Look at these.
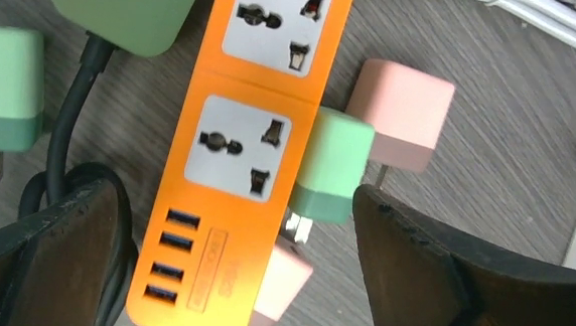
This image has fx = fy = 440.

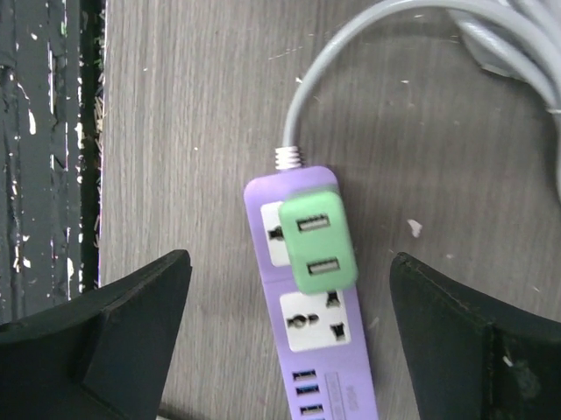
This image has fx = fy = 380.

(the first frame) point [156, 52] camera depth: 14.5 cm
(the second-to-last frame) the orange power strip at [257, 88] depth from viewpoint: 15.5 cm
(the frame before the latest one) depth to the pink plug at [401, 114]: 19.9 cm
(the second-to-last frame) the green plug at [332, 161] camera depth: 17.9 cm
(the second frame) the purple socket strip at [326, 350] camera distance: 20.3 cm
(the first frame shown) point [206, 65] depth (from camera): 15.0 cm
